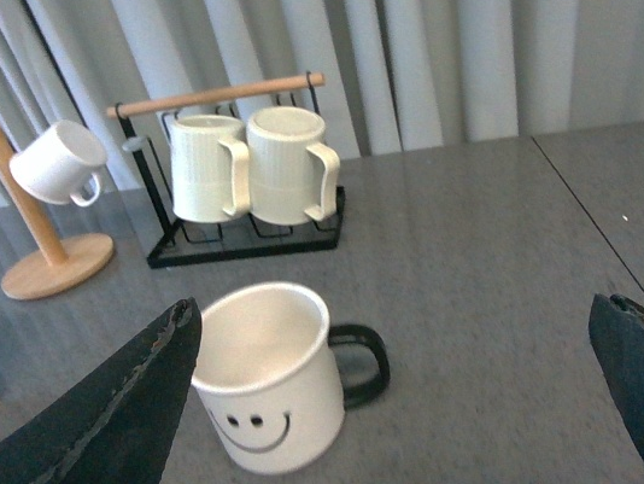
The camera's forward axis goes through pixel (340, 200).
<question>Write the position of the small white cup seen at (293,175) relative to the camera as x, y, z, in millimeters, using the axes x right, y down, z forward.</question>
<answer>(-45, -24, 462)</answer>
